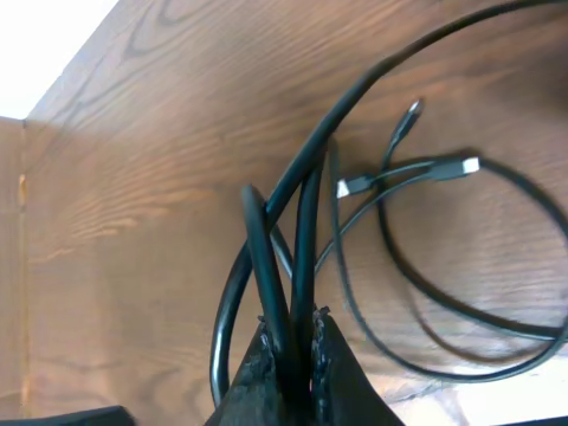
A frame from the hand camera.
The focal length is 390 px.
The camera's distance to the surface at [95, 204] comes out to 60.4 cm.
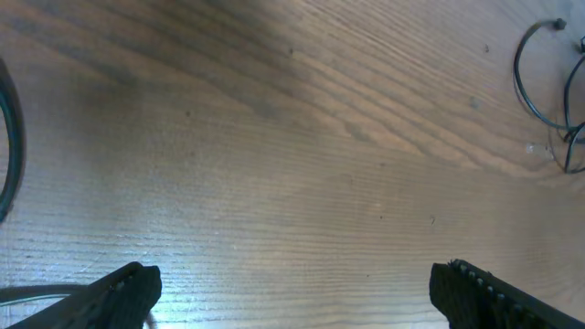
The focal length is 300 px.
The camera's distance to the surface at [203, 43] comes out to 18.7 cm.
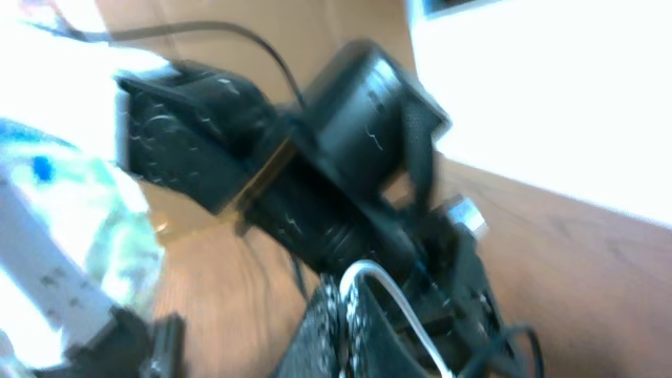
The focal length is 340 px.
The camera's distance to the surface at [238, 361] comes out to 46.5 cm.
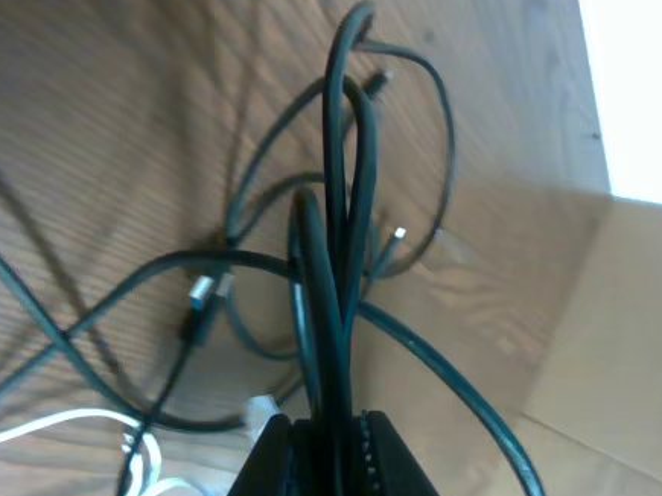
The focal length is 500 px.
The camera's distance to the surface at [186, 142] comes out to 22.3 cm.
